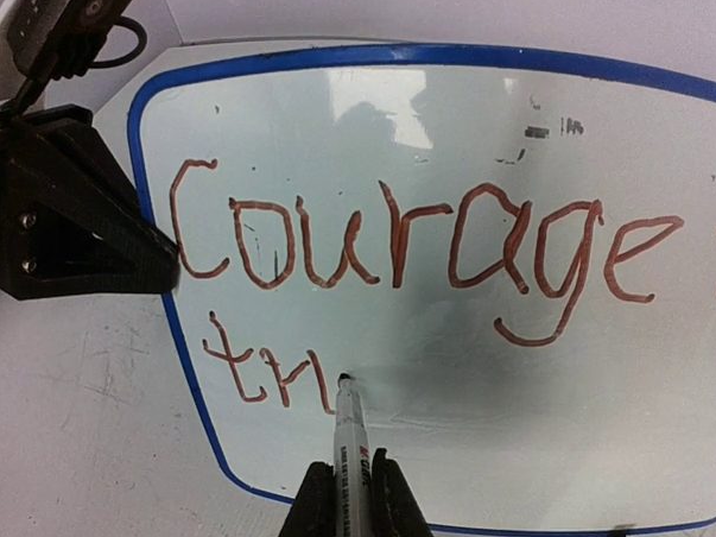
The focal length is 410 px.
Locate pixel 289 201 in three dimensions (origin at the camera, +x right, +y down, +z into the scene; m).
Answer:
(-0.021, -0.020, 0.121)

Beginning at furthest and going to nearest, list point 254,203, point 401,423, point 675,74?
1. point 401,423
2. point 254,203
3. point 675,74

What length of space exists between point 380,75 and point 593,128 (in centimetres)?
5.8

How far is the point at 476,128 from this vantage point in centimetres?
10.0

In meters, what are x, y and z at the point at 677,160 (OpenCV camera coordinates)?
(0.088, -0.030, 0.087)

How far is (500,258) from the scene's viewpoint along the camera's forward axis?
0.113 meters

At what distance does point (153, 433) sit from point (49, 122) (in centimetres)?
21.5

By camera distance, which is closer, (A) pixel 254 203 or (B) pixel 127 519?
(A) pixel 254 203

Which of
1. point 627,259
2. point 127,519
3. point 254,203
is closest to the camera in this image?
point 627,259

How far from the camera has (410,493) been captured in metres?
0.075

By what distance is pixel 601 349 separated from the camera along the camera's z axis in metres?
0.116

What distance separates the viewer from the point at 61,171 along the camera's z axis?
0.120 meters

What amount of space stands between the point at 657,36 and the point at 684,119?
1.549ft

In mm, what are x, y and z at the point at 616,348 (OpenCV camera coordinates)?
(85, 26, 115)

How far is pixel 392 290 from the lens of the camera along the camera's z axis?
0.413ft

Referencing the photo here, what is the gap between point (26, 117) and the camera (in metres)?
0.129

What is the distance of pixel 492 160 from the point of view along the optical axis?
0.335 feet

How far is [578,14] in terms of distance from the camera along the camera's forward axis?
0.395 metres

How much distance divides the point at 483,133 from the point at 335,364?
92 mm

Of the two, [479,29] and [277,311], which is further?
[479,29]

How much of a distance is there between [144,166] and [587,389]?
0.173 metres

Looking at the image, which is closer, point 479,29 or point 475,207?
point 475,207

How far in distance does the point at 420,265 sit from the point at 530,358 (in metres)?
0.049
